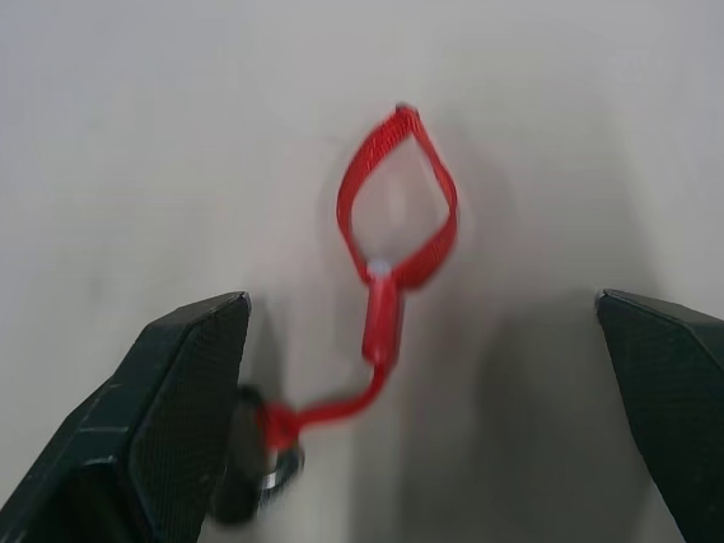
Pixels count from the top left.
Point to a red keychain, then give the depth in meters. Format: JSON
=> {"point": [386, 249], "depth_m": 0.12}
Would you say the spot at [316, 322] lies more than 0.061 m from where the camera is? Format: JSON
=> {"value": true}
